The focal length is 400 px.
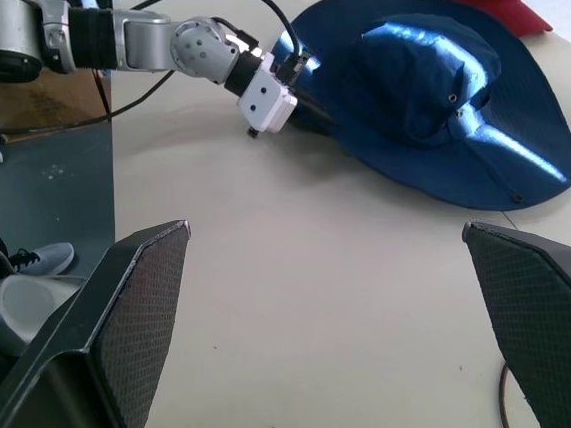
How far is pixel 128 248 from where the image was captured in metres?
0.076

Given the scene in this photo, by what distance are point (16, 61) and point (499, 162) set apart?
469 mm

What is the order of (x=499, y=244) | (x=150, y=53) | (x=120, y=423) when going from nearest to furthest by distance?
(x=120, y=423)
(x=499, y=244)
(x=150, y=53)

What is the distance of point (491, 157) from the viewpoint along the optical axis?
419 millimetres

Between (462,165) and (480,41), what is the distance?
12.8cm

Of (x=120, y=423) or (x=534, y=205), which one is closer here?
(x=120, y=423)

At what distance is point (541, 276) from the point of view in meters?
0.076

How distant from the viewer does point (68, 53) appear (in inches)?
13.75

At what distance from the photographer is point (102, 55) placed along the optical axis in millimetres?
359

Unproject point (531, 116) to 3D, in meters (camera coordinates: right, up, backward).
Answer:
(0.290, 0.115, -0.468)

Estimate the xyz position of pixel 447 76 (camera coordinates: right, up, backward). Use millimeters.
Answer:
(156, 133, -381)

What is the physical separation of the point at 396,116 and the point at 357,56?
0.249ft

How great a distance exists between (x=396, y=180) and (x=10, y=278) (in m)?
0.418

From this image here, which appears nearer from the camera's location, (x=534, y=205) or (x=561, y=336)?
(x=561, y=336)

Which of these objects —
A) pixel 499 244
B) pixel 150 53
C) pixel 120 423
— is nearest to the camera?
pixel 120 423

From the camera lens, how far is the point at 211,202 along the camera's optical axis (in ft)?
1.231

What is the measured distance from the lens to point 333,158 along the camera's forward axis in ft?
1.396

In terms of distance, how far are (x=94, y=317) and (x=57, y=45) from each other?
0.373 metres

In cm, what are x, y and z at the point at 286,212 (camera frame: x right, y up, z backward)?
(0.1, 0.2, -37.4)

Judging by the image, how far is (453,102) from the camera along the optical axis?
0.392 m

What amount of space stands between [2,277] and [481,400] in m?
0.502

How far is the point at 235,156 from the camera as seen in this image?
420 mm
